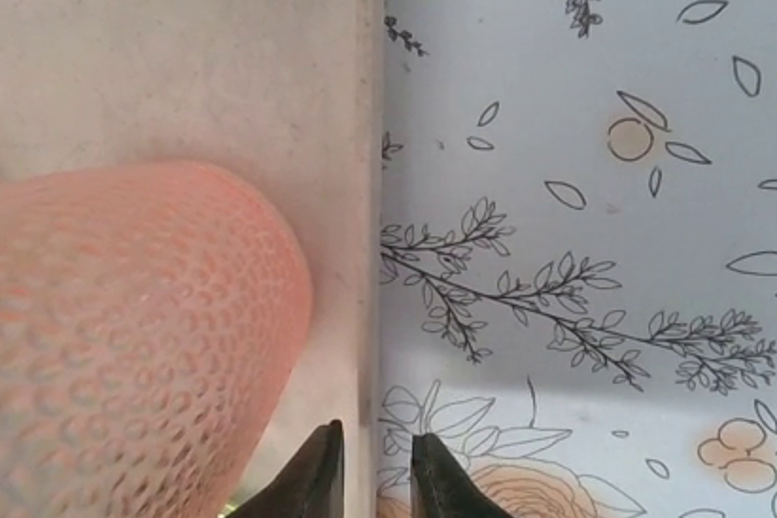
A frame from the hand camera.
### from the fingertips, is the tray at (155, 51) under 40 mm away
No

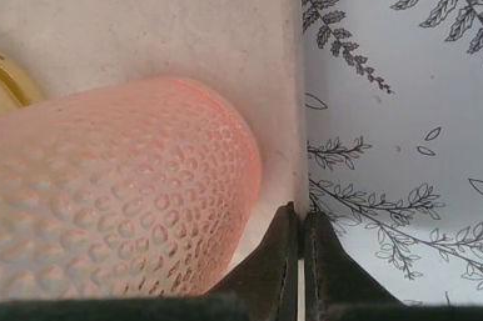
### from the fingertips, is the dimpled pink tumbler at (71, 197) under 98 mm away
Yes

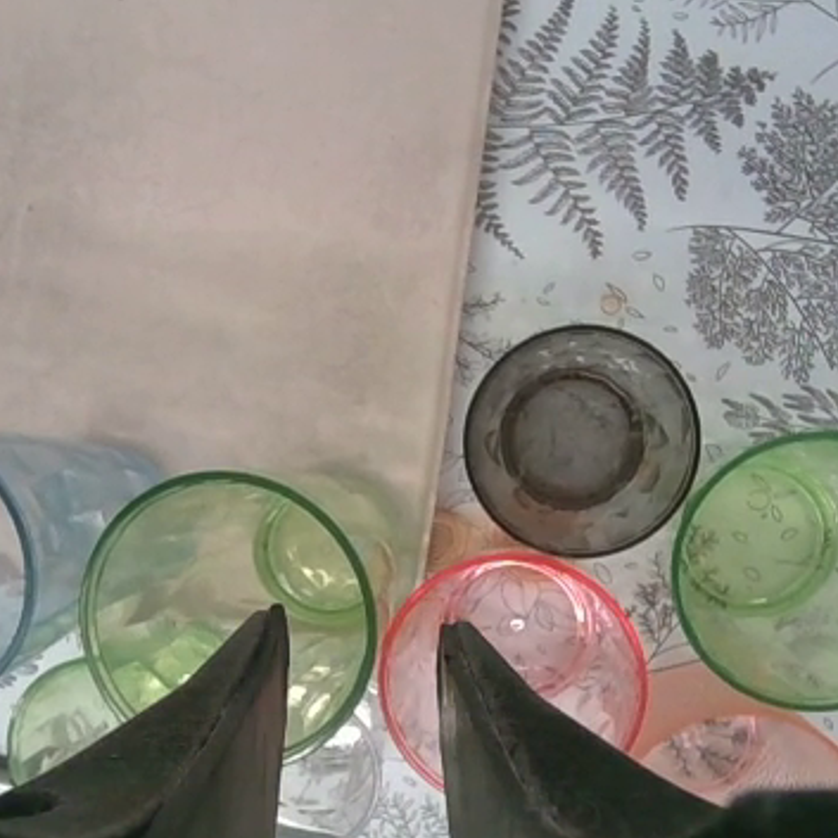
### from the fingertips, is the tray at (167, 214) under 630 mm away
Yes

